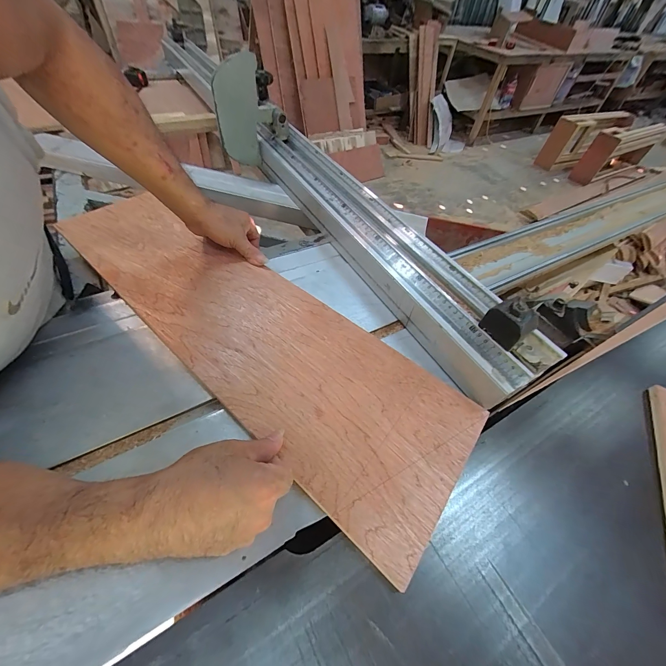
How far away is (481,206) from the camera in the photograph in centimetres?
243.6

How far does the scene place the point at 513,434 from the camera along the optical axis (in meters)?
0.352

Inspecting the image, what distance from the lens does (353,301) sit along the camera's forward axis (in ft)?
1.534

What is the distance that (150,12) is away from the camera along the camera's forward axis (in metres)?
1.655

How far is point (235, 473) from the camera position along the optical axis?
22.9 cm

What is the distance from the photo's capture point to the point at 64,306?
1.352ft

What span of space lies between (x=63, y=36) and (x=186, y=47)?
109.5cm

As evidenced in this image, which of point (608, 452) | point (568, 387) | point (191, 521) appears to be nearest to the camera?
point (191, 521)

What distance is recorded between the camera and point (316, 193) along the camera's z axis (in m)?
0.547

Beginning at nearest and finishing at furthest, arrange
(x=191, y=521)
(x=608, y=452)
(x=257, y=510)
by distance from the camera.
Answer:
(x=191, y=521)
(x=257, y=510)
(x=608, y=452)

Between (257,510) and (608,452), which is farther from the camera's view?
(608,452)

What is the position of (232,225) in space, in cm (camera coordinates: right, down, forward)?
(-15.6, -16.6, 46.2)

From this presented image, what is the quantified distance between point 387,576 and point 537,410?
0.878 feet

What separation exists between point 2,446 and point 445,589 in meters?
0.436

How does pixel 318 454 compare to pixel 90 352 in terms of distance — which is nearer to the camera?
pixel 318 454

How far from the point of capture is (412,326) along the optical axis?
0.423 metres

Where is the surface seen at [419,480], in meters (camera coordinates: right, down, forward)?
(0.087, 0.148, 0.299)

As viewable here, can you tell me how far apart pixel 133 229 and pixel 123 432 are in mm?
354

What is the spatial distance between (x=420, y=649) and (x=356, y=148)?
2766 millimetres

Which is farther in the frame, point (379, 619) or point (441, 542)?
point (441, 542)

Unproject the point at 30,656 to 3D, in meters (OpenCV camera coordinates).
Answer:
(-0.218, 0.233, 0.215)

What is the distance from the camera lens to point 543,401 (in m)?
0.384

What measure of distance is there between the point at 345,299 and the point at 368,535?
12.22 inches
